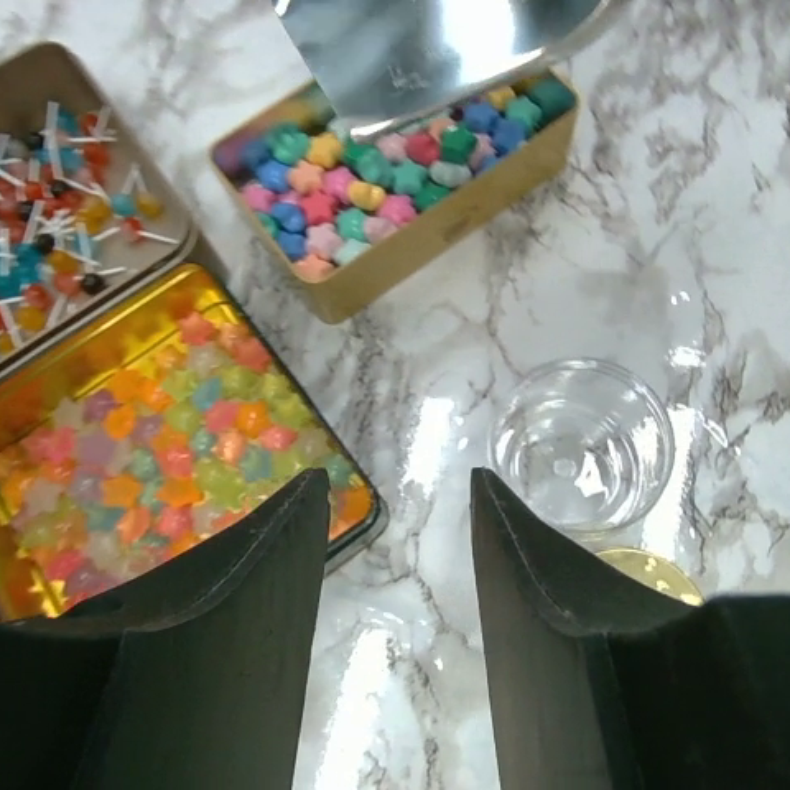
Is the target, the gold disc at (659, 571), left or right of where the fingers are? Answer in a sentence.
Relative to the end effector, the gold disc at (659, 571) falls on the right.
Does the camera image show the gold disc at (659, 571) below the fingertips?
Yes.
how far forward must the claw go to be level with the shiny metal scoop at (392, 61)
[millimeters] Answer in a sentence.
Along the gripper's pointing direction, the shiny metal scoop at (392, 61) lies ahead of the fingertips by 169 mm.
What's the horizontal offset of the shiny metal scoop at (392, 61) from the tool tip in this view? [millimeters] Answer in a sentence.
The sideways correction needed to align the end effector with the shiny metal scoop at (392, 61) is 4 mm to the left.
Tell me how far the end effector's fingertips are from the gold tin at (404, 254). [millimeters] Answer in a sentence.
The gap between the jaw tips and the gold tin at (404, 254) is about 235 mm.
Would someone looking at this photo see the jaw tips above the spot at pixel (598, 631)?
Yes.
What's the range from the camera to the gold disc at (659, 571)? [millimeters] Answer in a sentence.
Seen from the camera, the gold disc at (659, 571) lies at a depth of 316 mm.
